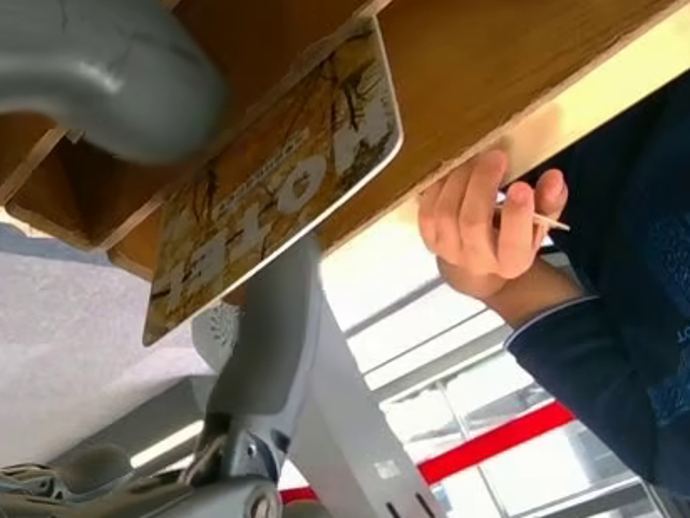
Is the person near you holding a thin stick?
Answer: Yes, a thin, light-coloured stick.
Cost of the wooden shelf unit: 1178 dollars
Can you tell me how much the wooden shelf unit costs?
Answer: The wooden shelf unit costs 1178 dollars.
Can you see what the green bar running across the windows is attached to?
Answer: The bar is red, not green.
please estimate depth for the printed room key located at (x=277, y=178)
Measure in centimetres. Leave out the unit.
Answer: 11.2
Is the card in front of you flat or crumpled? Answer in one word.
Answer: Flat
